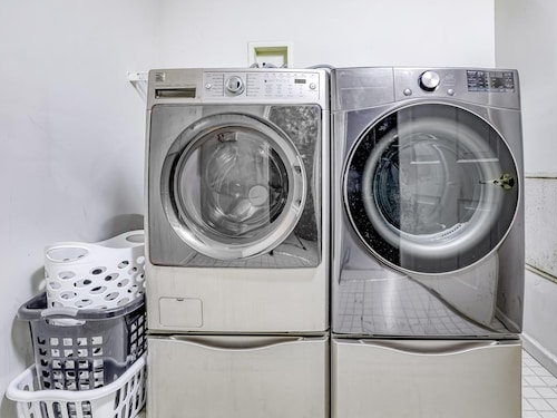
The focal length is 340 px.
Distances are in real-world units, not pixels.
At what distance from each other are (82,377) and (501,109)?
1.61 metres

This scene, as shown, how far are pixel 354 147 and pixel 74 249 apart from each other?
103cm

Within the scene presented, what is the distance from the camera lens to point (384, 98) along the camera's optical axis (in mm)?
1133

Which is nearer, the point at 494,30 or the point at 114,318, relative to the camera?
the point at 114,318

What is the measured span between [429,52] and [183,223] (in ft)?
5.91

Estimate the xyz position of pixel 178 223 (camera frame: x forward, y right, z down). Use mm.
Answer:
(1182, -335, 49)

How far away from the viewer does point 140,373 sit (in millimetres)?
1316

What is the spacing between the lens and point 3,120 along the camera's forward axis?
44.8 inches

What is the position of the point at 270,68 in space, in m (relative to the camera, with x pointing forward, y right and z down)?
(1.20, -0.03, -0.49)

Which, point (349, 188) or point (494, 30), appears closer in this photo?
point (349, 188)

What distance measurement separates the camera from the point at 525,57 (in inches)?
66.0

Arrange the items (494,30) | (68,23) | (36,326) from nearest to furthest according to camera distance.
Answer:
(36,326) < (68,23) < (494,30)

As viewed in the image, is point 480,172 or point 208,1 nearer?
point 480,172

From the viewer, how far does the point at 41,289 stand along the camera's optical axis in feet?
4.16

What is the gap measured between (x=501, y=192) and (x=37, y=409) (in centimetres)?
163

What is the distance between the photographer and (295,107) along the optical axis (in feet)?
3.76

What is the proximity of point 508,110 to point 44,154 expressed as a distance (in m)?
1.62

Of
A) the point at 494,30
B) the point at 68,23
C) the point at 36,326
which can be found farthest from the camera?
the point at 494,30

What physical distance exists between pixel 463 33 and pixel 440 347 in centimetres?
185

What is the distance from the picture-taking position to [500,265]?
1.12m

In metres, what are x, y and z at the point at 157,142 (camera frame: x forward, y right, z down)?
(1.17, -0.40, -0.22)

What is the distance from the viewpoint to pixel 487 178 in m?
1.12

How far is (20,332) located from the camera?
3.91 ft
